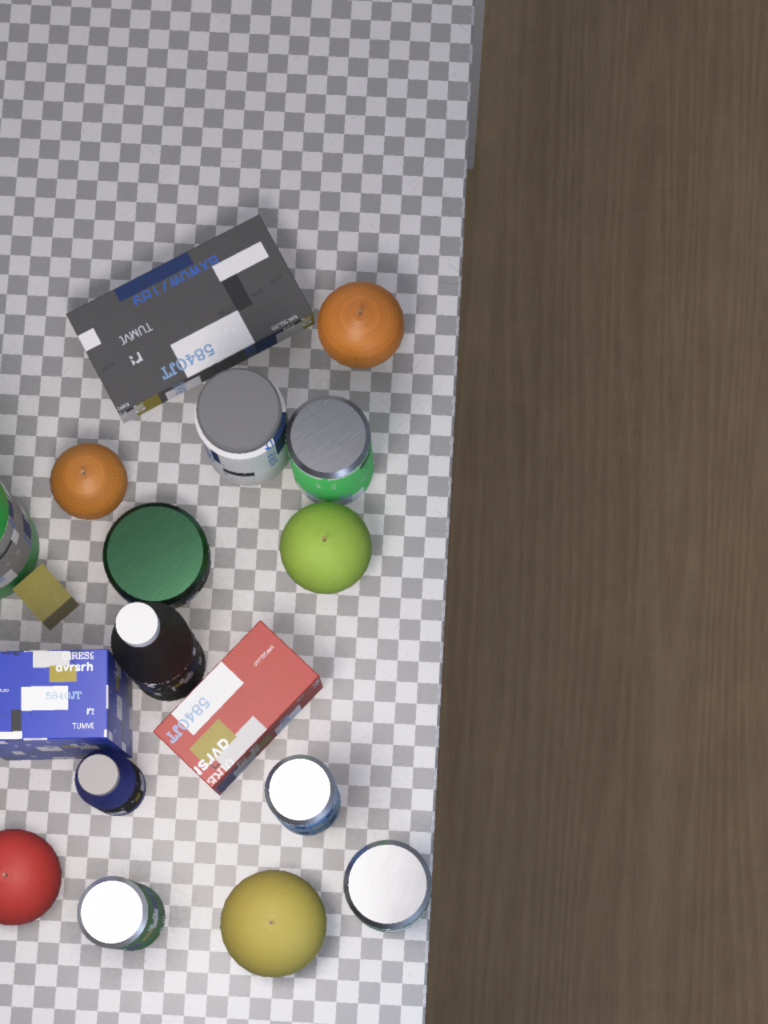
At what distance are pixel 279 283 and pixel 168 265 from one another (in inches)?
3.63

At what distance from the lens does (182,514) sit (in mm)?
1979

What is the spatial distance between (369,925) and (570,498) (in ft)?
2.979

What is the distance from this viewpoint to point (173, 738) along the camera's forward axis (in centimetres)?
190.3

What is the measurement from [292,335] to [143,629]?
37.2cm

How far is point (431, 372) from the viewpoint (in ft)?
6.674

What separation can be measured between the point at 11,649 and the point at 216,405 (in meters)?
0.277

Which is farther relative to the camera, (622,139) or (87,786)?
(622,139)

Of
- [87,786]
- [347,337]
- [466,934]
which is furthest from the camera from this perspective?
[466,934]

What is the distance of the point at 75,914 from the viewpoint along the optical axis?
195.5cm

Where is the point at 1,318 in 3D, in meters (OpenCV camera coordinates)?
(-0.317, -0.160, 2.048)

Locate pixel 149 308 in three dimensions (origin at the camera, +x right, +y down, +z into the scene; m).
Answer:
(-0.191, -0.166, 2.010)

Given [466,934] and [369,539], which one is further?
[466,934]

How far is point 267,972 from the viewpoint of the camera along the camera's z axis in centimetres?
189.1

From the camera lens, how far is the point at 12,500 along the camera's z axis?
1895mm

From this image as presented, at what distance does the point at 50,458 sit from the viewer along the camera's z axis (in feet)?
6.644

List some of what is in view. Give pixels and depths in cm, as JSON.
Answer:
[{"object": "box", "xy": [63, 704], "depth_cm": 182.2}, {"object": "jar", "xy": [243, 426], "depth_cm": 189.4}]

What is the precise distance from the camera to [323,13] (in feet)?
6.871
